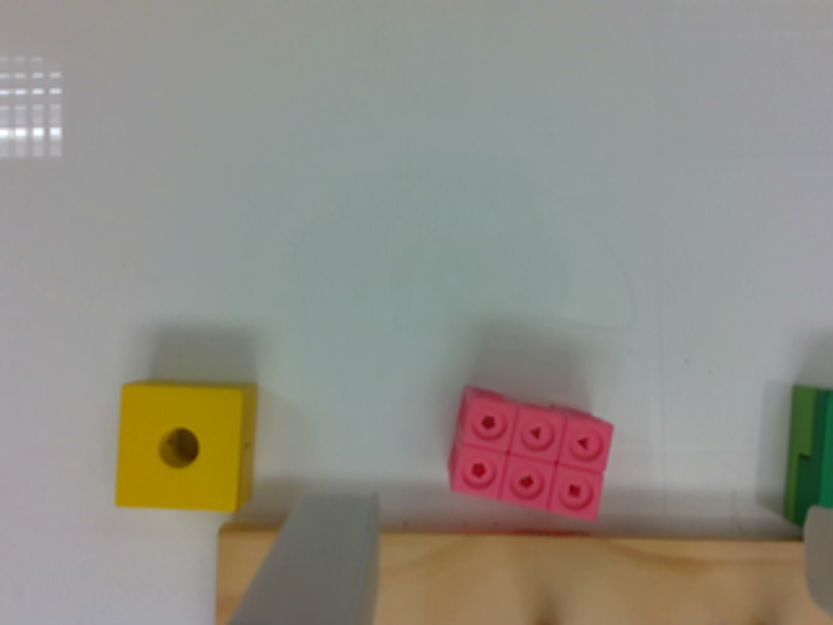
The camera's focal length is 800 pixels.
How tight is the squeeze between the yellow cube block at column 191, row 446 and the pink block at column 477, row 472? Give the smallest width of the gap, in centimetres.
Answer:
8.5 centimeters
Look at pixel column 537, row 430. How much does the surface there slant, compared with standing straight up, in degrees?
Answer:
86 degrees
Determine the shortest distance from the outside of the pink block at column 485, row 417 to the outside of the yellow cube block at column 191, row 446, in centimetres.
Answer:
8.7 centimeters
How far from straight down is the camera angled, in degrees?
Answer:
0 degrees
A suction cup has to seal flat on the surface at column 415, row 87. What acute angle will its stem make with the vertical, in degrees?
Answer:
0 degrees
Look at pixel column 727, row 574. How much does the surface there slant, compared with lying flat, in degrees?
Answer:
2 degrees
